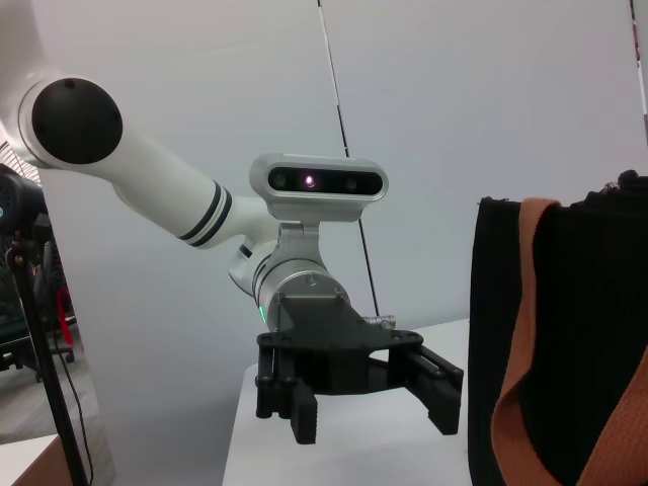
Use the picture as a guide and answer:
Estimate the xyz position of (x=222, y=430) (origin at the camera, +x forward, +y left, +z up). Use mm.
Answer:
(865, 153, -262)

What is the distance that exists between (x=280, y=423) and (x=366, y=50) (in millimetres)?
479

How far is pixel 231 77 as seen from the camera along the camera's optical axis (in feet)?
2.61

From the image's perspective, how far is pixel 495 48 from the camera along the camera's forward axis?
2.703 feet

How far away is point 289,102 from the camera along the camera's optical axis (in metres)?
0.80

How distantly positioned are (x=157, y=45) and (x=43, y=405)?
2885 millimetres

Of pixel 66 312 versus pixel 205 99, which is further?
pixel 66 312

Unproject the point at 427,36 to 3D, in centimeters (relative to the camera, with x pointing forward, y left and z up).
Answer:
(81.0, -12.7, 27.3)

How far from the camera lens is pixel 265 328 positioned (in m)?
0.85

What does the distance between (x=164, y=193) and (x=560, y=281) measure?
35.9cm

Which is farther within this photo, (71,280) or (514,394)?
(71,280)

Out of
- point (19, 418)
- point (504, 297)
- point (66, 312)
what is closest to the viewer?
point (504, 297)

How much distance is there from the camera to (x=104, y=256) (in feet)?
2.71

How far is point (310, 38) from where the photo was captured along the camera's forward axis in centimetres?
79.5

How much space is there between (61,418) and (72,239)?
0.94m

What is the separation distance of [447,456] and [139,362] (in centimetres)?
48.5

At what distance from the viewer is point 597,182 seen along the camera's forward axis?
2.835ft

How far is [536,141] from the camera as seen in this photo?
84.8 cm

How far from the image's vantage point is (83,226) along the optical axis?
821 mm

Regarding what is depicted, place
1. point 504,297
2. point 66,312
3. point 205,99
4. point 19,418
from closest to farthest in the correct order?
point 504,297, point 205,99, point 66,312, point 19,418

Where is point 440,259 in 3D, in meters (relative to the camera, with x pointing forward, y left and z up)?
(0.856, -0.153, -0.021)

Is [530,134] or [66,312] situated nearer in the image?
[530,134]
